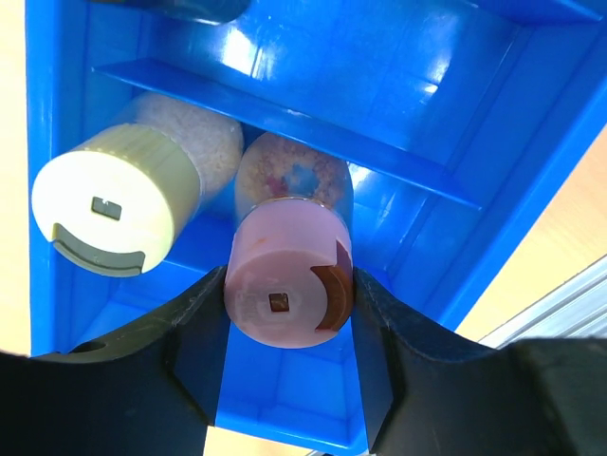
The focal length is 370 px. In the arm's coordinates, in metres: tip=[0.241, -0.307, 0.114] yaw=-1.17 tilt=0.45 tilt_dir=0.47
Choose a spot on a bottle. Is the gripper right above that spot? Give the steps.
Bottle: at (289, 290)
Spot straight below the gripper: (291, 273)
Gap right in the image ≈ 0.001 m
Gap up in the image ≈ 0.010 m, ignoring height (the point only appears below the landing spot because of the viewpoint)
Image right, in the arm's axes = (cos(yaw), sin(yaw)) = (cos(-1.17), sin(-1.17)) = (0.390, -0.921)
Image up, in the arm's axes = (-sin(yaw), cos(yaw)) = (0.921, 0.390)
Move = gap right × image right + gap up × image up = 0.001 × (0.390, -0.921) + 0.010 × (0.921, 0.390) = (0.010, 0.003) m
Target = tip + move = (0.241, -0.307) + (0.010, 0.003) = (0.251, -0.304) m
Length of the move = √(0.010² + 0.003²) = 0.010 m
Lined up (within 0.02 m)? 0.010 < 0.02, so yes
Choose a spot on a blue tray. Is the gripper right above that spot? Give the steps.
Blue tray: at (462, 108)
Spot straight below the gripper: (291, 273)
Gap right in the image ≈ 0.091 m
Gap up in the image ≈ 0.053 m
Image right, in the arm's axes = (cos(yaw), sin(yaw)) = (cos(-1.17), sin(-1.17)) = (0.390, -0.921)
Image up, in the arm's axes = (-sin(yaw), cos(yaw)) = (0.921, 0.390)
Move = gap right × image right + gap up × image up = 0.091 × (0.390, -0.921) + 0.053 × (0.921, 0.390) = (0.084, -0.063) m
Target = tip + move = (0.241, -0.307) + (0.084, -0.063) = (0.325, -0.370) m
Length of the move = √(0.084² + (-0.063)²) = 0.105 m
Lined up (within 0.02 m)? 0.105 ≥ 0.02, so no
